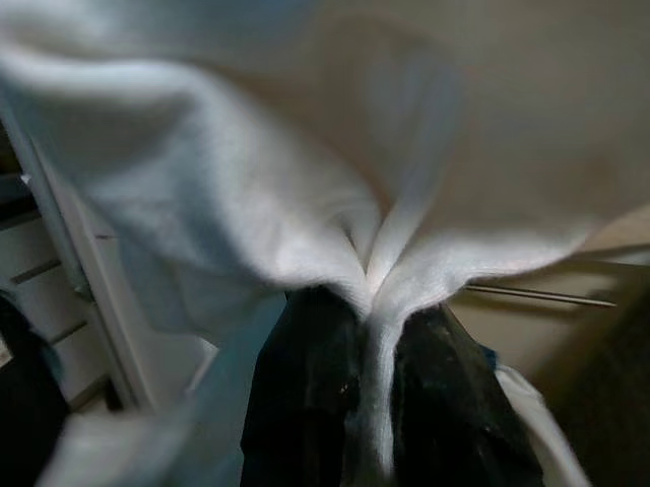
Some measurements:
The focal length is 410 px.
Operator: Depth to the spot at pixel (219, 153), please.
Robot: 61 millimetres
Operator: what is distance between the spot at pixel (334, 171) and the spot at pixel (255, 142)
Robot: 16 millimetres
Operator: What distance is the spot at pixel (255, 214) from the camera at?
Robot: 65 millimetres
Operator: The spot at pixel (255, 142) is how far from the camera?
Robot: 65 millimetres
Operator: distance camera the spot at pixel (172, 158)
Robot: 62 millimetres
